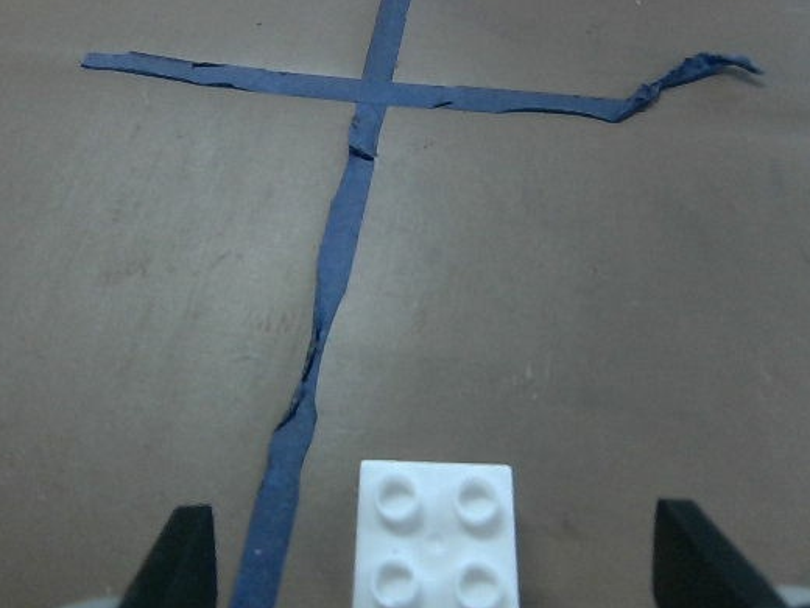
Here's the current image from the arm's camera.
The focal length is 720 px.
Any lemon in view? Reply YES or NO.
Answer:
NO
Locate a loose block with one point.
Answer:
(436, 549)
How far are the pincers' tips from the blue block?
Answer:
not in this picture
